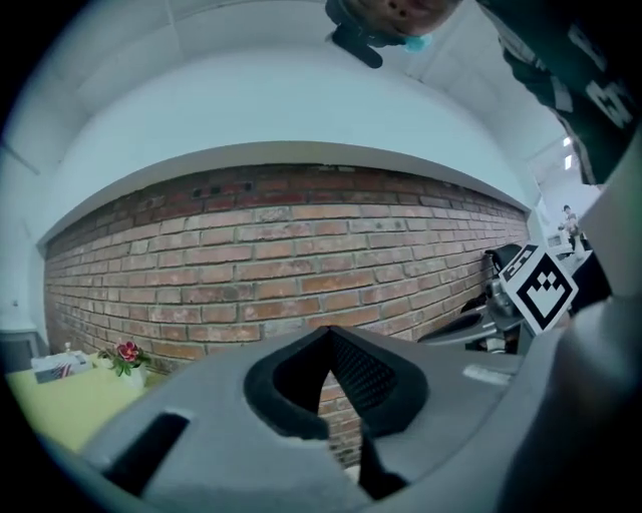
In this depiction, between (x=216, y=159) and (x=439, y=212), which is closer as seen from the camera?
(x=216, y=159)

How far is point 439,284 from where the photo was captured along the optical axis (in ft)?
1.700

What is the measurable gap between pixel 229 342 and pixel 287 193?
49.7cm

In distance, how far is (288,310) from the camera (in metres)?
0.408

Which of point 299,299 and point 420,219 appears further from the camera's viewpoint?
point 420,219

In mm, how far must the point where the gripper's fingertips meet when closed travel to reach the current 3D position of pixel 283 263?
349

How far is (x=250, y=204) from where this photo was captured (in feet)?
1.476

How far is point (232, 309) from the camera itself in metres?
0.380

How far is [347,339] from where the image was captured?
81 mm

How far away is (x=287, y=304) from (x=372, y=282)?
27.2cm

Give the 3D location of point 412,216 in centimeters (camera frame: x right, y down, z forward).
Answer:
(36.2, -15.6, 55.7)

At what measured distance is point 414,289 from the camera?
0.492m

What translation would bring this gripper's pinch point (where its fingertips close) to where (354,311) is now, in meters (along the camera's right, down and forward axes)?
(0.085, 0.119, 0.330)

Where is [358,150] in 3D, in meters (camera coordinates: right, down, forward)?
(0.112, -0.339, 0.428)

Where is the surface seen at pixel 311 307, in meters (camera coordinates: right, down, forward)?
(-0.036, 0.151, 0.421)

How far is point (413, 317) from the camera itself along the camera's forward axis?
0.469 metres

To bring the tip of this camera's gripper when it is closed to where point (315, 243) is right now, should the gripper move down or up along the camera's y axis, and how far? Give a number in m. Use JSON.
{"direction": "up", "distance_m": 0.087}

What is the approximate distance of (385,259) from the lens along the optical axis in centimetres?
49.5

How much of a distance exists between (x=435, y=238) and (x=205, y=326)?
89.7 centimetres

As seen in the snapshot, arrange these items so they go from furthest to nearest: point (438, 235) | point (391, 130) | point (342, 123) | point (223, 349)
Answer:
point (438, 235), point (391, 130), point (342, 123), point (223, 349)

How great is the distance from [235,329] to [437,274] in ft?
2.434

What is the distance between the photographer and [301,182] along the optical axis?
0.497 meters

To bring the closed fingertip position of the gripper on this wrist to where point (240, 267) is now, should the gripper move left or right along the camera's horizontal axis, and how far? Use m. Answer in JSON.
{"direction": "left", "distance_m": 0.253}

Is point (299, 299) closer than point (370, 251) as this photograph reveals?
Yes

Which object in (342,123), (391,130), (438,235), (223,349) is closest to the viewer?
(223,349)

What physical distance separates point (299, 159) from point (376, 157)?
269 millimetres

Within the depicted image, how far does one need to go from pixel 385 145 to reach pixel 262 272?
57.7 cm
